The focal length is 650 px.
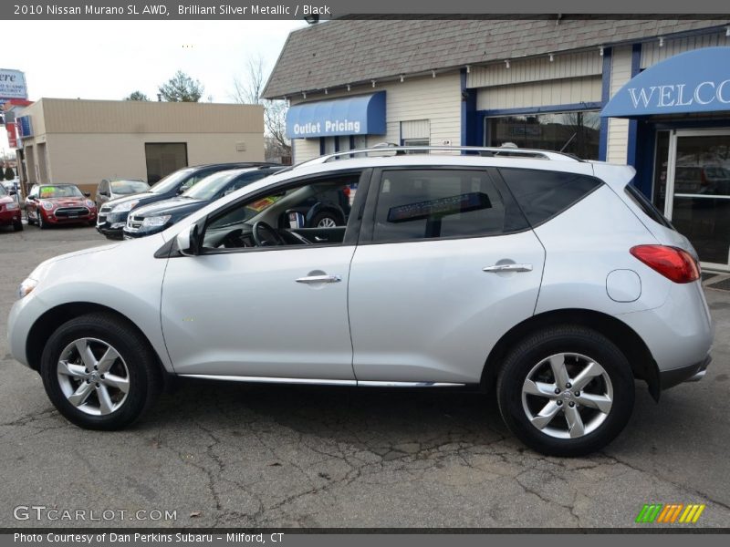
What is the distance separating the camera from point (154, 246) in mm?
4145

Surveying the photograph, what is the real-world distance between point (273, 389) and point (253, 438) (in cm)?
88

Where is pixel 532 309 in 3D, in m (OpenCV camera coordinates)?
(0.94, 0.20, 3.62)

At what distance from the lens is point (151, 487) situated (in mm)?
3531

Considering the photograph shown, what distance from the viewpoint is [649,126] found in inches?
397

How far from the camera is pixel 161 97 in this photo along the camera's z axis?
6219 cm

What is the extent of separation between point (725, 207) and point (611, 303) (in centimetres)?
705

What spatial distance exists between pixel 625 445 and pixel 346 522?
6.14 feet

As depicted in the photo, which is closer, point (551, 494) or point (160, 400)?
point (551, 494)

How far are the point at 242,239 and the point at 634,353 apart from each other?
8.59 feet

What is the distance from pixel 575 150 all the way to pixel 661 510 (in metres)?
9.21

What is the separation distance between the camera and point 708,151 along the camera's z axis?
370 inches

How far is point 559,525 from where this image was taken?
3.12 m

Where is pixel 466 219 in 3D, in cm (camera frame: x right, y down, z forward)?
(60, -32, 384)

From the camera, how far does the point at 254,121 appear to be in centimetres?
3381

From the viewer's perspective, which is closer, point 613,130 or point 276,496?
point 276,496

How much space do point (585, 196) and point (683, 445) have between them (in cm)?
165

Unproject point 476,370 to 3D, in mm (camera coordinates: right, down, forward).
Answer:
(650, 565, 3766)

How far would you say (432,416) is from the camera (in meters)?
4.45

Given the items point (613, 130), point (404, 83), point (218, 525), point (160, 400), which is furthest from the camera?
point (404, 83)

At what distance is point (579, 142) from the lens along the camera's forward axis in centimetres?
1134

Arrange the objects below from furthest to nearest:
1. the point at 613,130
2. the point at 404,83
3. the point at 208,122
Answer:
the point at 208,122, the point at 404,83, the point at 613,130
